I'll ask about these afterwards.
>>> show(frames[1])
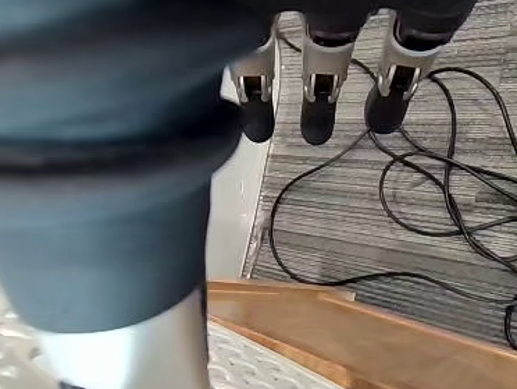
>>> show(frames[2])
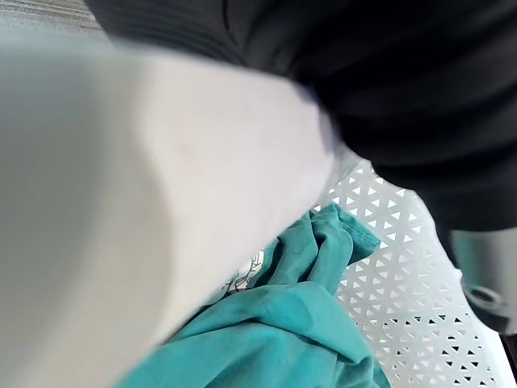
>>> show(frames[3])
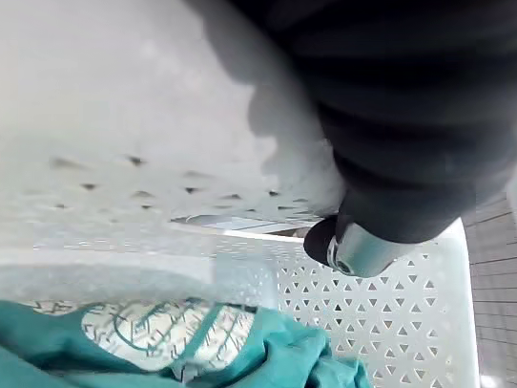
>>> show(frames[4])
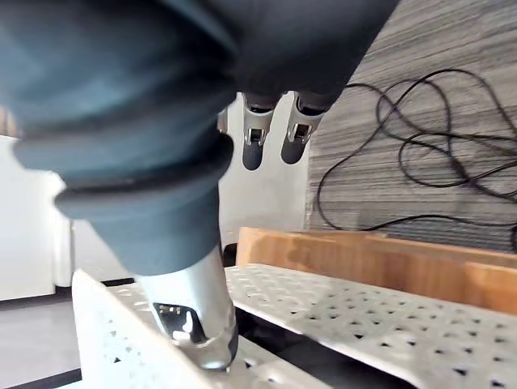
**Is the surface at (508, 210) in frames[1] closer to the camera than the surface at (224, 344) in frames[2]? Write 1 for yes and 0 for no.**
0

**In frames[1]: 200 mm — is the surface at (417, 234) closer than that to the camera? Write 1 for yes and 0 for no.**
0

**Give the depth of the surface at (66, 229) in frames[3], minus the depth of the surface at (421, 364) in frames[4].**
23 mm

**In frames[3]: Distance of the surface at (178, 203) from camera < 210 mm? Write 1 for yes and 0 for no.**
1

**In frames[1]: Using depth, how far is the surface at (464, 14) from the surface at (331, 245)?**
547 mm

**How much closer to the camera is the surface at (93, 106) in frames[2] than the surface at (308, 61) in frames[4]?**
25 mm

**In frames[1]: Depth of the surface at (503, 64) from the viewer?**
502 mm

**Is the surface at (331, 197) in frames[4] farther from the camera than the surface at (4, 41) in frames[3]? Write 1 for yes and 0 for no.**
1

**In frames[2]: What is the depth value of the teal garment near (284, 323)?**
121 mm

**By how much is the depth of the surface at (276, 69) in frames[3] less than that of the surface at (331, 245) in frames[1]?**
566 mm

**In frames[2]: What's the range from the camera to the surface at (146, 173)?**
61 mm

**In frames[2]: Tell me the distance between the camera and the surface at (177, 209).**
67 mm

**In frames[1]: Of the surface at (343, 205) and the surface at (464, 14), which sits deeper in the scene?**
The surface at (343, 205)

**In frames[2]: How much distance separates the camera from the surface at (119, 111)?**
56 mm

